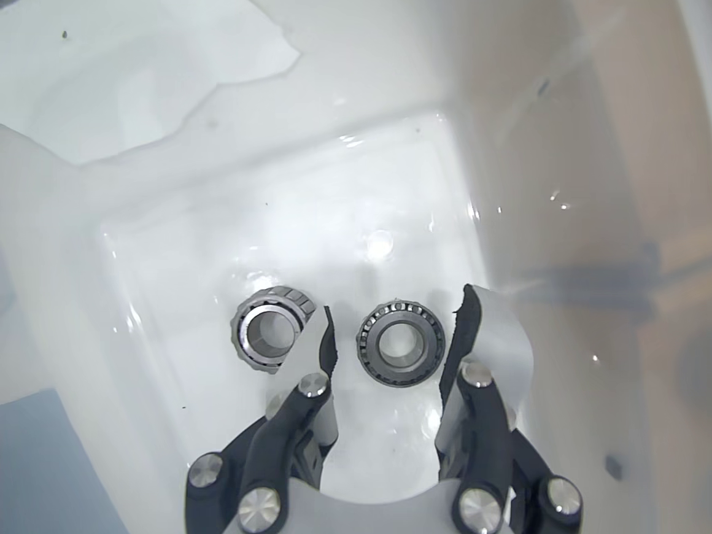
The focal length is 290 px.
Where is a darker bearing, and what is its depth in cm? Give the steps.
Pixel: (401, 348)
Edges: (369, 375), (432, 312)
Apparent size = sqrt((432 - 369)^2 + (375 - 312)^2) = 89 px
True size ≈ 3.9 cm
Depth = focal length * true size / apparent size = 290 * 3.9 / 89 = 12.7 cm
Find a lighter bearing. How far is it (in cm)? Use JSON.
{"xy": [271, 331], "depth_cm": 13.2}
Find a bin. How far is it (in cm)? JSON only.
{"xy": [614, 181], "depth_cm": 6.6}
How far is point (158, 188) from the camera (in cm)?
12.7
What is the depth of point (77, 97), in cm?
12.1
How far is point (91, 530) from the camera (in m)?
0.148
